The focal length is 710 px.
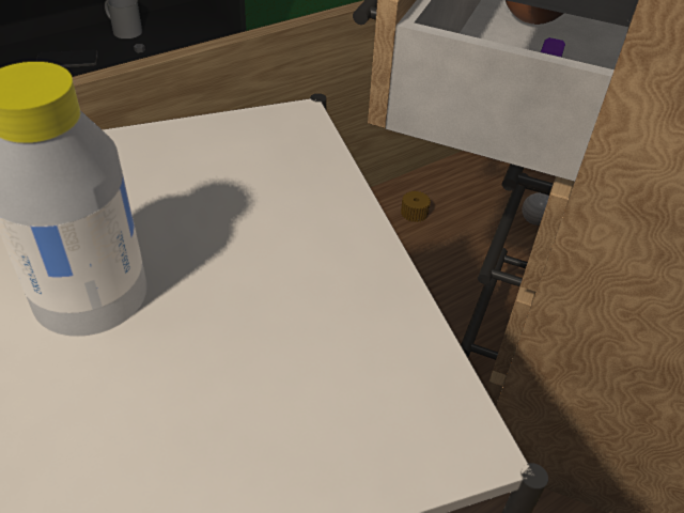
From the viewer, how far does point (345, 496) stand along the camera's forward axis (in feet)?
0.816

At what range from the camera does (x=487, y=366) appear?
72.2 centimetres

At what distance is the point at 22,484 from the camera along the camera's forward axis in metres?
0.247

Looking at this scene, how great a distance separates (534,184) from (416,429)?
29.8cm

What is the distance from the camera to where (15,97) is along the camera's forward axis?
23.2 cm

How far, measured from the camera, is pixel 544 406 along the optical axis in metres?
0.557

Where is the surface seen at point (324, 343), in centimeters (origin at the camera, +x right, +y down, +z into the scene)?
(-0.7, 3.7, 29.6)

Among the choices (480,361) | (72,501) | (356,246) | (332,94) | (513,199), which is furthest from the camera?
(332,94)

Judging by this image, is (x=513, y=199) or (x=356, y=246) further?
(x=513, y=199)

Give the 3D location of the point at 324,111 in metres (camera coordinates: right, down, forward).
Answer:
(-0.010, -0.086, 0.419)

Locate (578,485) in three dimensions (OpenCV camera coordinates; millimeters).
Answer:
(203, 197, 607)

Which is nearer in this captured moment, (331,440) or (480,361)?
(331,440)

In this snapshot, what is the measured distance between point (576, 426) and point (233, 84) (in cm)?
61.1

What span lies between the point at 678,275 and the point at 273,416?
11.16 inches

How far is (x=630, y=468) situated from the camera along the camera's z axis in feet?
1.852

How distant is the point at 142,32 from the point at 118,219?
6.566 feet

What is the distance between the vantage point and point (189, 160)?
1.247 feet

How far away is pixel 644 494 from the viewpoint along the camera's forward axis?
1.897ft

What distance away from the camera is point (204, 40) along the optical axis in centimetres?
207.8

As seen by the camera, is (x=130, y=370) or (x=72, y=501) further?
(x=130, y=370)

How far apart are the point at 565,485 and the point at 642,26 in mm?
415

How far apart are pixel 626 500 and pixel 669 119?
36.3 cm

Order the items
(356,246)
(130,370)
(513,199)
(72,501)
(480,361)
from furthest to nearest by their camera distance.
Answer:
(480,361) → (513,199) → (356,246) → (130,370) → (72,501)
